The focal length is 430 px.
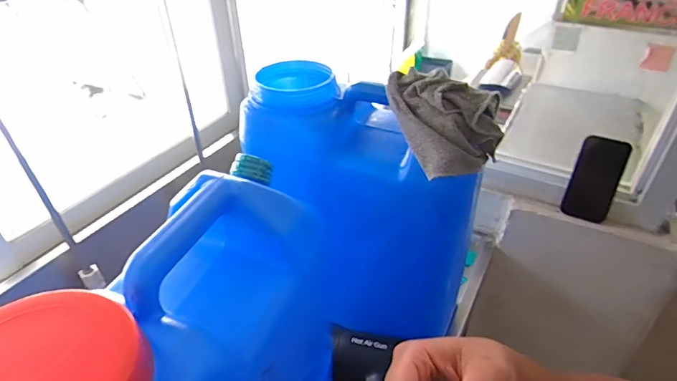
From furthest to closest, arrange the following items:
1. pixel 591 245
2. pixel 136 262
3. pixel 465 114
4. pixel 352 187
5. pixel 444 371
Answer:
pixel 591 245, pixel 352 187, pixel 465 114, pixel 136 262, pixel 444 371

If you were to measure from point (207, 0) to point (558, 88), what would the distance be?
1078mm

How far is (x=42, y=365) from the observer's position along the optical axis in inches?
9.19

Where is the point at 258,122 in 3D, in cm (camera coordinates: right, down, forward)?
(-10.6, -9.1, 56.3)

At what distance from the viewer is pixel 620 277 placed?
74.7 cm

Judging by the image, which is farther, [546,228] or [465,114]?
[546,228]

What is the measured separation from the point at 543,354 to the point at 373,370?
1.608 ft

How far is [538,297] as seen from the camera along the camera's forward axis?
0.859 metres

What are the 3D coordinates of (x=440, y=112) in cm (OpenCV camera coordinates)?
(11.3, -8.6, 47.0)

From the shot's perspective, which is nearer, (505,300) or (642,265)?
(642,265)

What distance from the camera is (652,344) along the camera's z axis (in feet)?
3.212

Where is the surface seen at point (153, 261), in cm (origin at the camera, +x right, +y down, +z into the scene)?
(-13.8, 5.3, 31.9)

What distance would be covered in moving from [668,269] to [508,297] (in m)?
0.284

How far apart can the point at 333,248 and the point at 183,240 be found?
0.259 m

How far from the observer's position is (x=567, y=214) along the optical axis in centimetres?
74.8

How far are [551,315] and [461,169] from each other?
1.860 ft

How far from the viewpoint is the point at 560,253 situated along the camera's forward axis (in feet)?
2.564

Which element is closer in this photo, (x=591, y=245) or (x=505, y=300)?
(x=591, y=245)

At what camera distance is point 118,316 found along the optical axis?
268 mm

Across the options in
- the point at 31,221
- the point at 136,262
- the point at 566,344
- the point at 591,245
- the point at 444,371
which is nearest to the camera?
the point at 444,371

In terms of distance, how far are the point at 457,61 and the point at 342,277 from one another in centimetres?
209.5

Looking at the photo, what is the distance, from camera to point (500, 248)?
0.844 m

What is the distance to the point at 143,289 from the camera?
31.0cm
